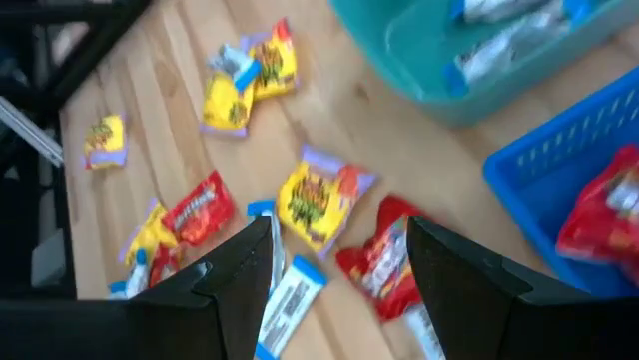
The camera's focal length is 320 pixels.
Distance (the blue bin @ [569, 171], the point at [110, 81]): 593 mm
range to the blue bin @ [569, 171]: 194 mm
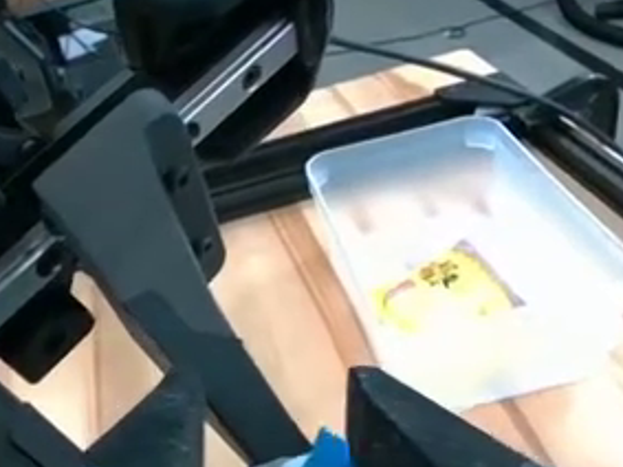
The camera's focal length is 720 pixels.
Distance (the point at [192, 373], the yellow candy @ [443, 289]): 343 mm
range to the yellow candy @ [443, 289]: 433 mm
